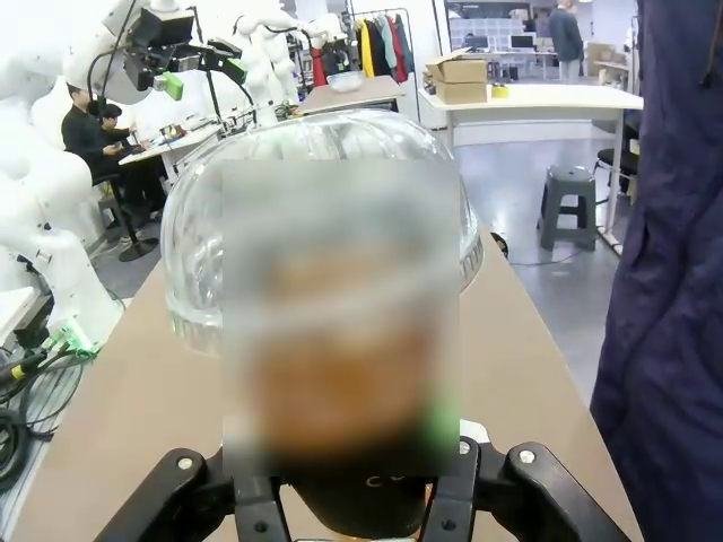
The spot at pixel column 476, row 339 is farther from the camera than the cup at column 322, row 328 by 0.35 metres.
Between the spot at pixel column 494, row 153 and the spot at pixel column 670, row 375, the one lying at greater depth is the spot at pixel column 494, row 153.
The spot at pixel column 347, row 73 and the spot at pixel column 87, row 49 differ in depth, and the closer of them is the spot at pixel column 87, row 49.
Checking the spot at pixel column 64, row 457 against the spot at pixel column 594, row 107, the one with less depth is the spot at pixel column 64, row 457.
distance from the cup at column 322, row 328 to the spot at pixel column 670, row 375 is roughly 0.31 metres
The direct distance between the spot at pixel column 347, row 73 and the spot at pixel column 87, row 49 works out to 2.20 metres.
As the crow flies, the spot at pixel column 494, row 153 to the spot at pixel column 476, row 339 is 3.78 metres.
